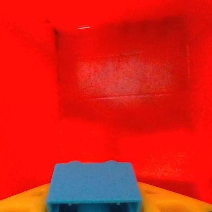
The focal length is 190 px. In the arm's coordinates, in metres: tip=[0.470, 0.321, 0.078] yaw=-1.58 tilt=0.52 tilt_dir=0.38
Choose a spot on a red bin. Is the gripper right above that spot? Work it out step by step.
Red bin: at (129, 89)
Going straight down, the gripper lands at: (93, 191)
Offset right in the image ≈ 0.017 m
Offset up in the image ≈ 0.058 m
Image right, in the arm's axes = (cos(yaw), sin(yaw)) = (cos(-1.58), sin(-1.58)) = (-0.009, -1.000)
Image up, in the arm's axes = (-sin(yaw), cos(yaw)) = (1.000, -0.009)
Move = offset right * image right + offset up * image up = 0.017 * (-0.009, -1.000) + 0.058 * (1.000, -0.009) = (0.058, -0.018) m
New position = tip + move = (0.470, 0.321) + (0.058, -0.018) = (0.528, 0.303) m
Distance to move = sqrt(0.058^2 + (-0.018)^2) = 0.061 m
Lined up (within 0.02 m)? 0.061 >= 0.02, so no
